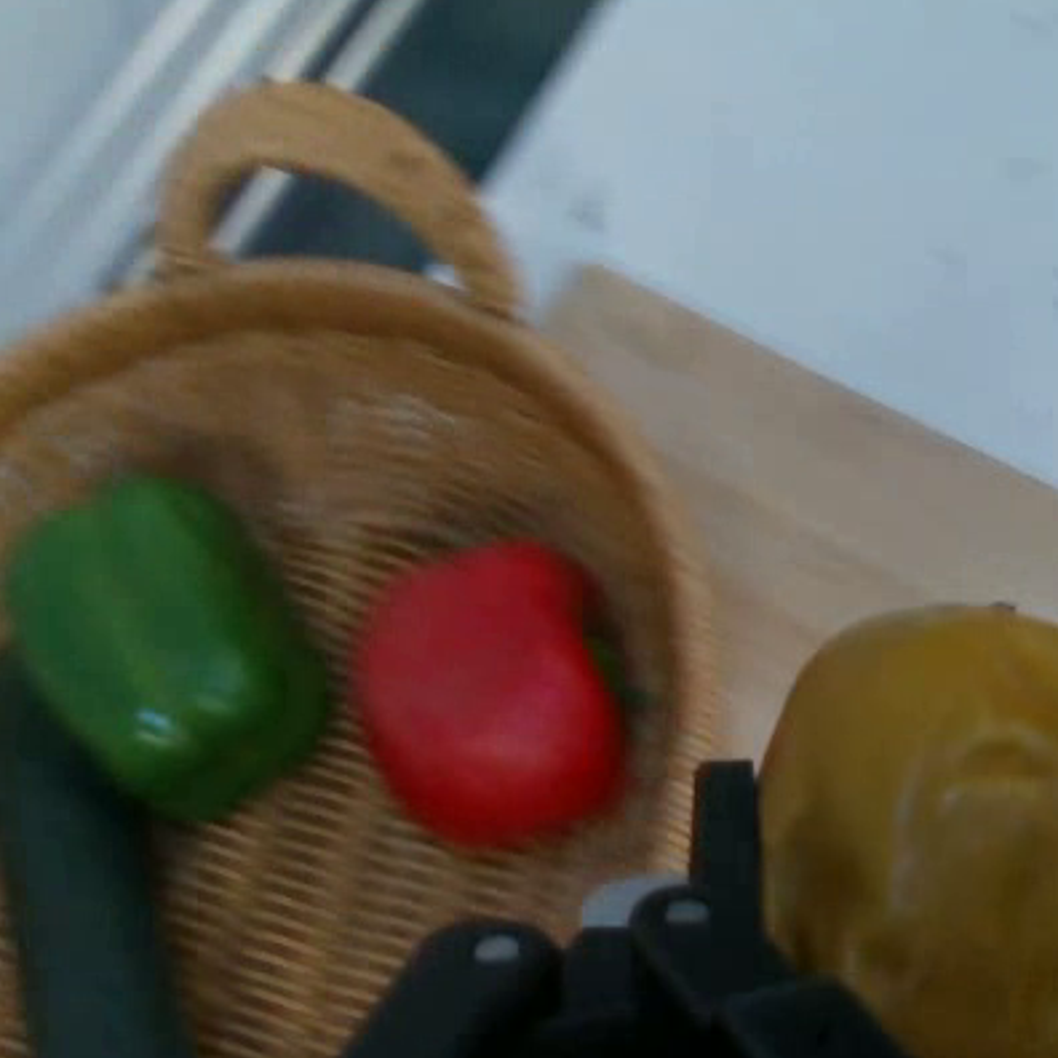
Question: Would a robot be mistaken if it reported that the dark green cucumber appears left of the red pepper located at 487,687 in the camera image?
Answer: no

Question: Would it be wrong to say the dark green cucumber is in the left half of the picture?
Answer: no

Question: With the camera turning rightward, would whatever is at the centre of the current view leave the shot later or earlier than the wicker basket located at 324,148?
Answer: later

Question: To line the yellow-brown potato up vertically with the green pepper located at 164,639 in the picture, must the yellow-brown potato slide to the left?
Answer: yes

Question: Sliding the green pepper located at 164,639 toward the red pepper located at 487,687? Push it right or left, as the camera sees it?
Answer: right

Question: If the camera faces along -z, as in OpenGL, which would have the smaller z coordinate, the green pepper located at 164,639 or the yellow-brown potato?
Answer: the green pepper

